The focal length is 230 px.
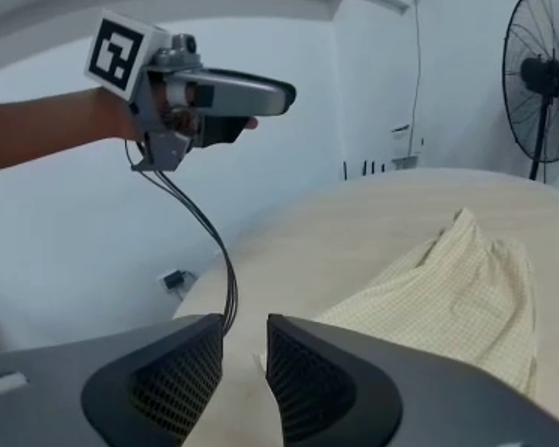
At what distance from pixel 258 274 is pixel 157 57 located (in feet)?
1.026

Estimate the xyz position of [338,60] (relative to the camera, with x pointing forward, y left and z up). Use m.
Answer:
(0.954, -0.309, 0.787)

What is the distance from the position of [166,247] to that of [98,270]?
265 millimetres

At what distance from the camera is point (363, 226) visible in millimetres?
423

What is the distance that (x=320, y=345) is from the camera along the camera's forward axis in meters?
0.077

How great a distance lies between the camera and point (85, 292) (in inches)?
25.41

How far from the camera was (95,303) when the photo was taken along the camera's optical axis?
68.2 centimetres

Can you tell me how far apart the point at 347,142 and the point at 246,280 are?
105.4 centimetres

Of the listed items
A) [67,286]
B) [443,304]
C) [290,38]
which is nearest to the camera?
[443,304]

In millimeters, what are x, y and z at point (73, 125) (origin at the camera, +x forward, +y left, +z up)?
(167, 214, 100)

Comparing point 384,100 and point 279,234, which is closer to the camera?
point 279,234

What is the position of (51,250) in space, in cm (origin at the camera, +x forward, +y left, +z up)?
(53.7, 74.3, -10.8)

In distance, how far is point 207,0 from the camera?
0.534 meters

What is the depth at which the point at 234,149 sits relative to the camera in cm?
81.5

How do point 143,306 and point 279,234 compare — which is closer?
point 279,234

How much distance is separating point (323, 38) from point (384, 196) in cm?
86.6

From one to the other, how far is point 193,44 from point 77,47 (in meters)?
0.610

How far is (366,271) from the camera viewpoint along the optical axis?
32.7 centimetres

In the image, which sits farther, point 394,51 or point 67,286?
point 394,51

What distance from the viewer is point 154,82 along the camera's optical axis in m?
0.152

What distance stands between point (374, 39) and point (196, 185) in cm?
118.7

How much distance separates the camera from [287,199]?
1.068 meters

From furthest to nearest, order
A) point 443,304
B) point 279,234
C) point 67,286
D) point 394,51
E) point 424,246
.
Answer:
1. point 394,51
2. point 67,286
3. point 279,234
4. point 424,246
5. point 443,304
